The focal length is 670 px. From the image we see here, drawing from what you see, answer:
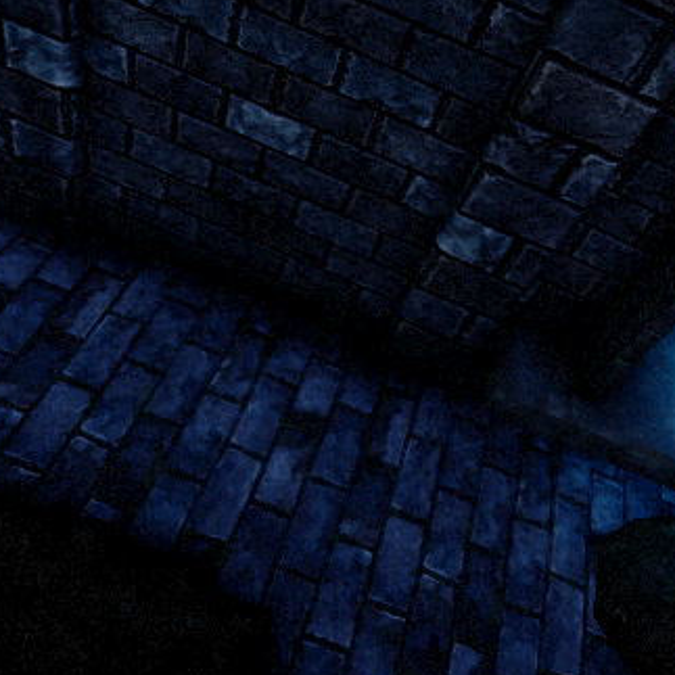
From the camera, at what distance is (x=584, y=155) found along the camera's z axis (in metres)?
2.13

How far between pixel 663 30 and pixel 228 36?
145 cm

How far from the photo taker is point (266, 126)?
255 cm

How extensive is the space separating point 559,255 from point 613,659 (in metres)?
1.69

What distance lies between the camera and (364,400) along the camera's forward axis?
3271 mm

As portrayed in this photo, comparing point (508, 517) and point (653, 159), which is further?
point (508, 517)

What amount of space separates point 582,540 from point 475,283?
4.37 ft

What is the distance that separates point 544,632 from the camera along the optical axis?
9.48 ft

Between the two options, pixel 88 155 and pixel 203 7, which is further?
pixel 88 155

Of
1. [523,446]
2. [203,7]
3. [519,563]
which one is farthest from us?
[523,446]

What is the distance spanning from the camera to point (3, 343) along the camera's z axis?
3004mm

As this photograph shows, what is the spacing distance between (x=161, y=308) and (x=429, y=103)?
66.0 inches

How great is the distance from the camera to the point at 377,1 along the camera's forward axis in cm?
202

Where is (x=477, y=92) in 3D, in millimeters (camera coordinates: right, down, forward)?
(480, -837, 2152)

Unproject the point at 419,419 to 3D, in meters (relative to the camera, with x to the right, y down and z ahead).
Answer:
(0.41, 0.37, 3.29)

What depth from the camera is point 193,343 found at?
3.21m

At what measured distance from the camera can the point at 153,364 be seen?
311 cm

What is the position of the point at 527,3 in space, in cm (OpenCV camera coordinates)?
(58, -102, 187)

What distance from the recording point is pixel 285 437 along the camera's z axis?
10.1 feet

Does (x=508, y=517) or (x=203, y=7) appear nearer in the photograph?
(x=203, y=7)

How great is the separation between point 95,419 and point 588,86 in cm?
229

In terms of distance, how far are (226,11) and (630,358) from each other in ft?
6.42

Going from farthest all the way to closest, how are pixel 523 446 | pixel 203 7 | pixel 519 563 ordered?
pixel 523 446, pixel 519 563, pixel 203 7
